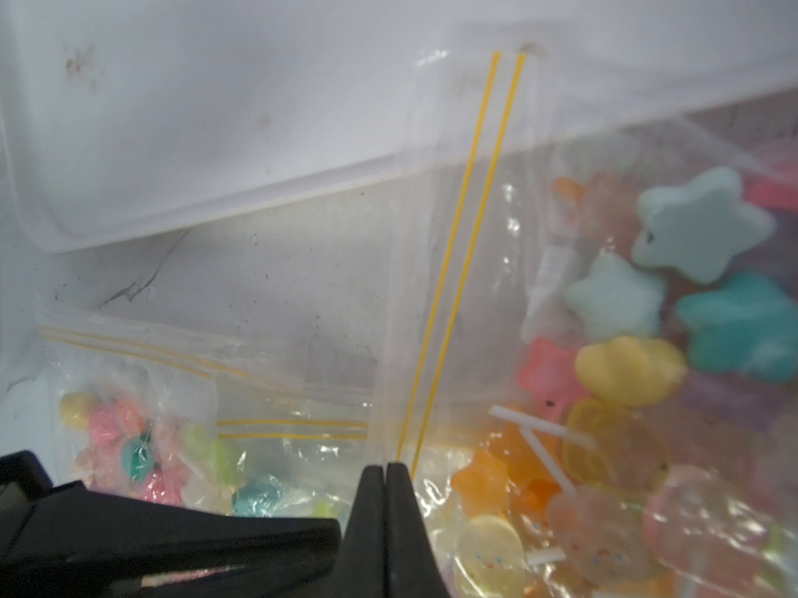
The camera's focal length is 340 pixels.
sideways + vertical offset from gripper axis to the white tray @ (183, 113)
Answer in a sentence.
The gripper is lined up with the white tray once it moves 9.2 cm left and 8.8 cm up.
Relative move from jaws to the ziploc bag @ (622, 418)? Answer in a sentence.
Reaching the ziploc bag @ (622, 418) means the fingers travel 6.0 cm right, 2.4 cm up and 0.1 cm forward.
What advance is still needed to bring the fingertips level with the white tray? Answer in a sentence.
Only counting the approach direction, the white tray is forward of the fingertip plane by 10.7 cm.
